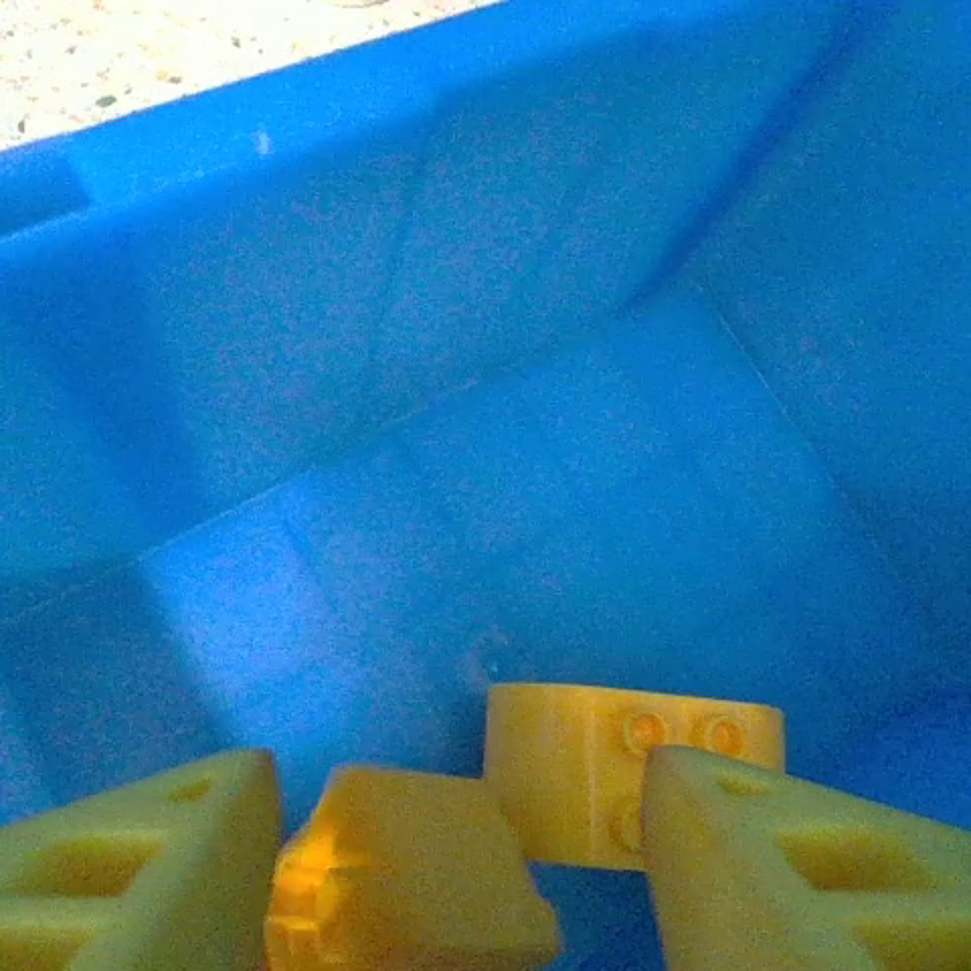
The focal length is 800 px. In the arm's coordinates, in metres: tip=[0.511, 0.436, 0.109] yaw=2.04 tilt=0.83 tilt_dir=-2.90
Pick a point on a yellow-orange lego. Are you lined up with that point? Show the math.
Yellow-orange lego: at (569, 747)
Spot straight below the gripper: (365, 781)
Gap right in the image ~ 0.032 m
Gap up in the image ~ 0.006 m
Image right, in the arm's axes = (cos(yaw), sin(yaw)) = (cos(2.04), sin(2.04)) = (-0.452, 0.892)
Image up, in the arm's axes = (-sin(yaw), cos(yaw)) = (-0.892, -0.452)
Move = gap right * image right + gap up * image up = 0.032 * (-0.452, 0.892) + 0.006 * (-0.892, -0.452) = (-0.020, 0.026) m
Target = tip + move = (0.511, 0.436) + (-0.020, 0.026) = (0.491, 0.462) m
Length of the move = sqrt((-0.020)**2 + 0.026**2) = 0.033 m
Lined up (within 0.02 m)? 0.033 >= 0.02, so no
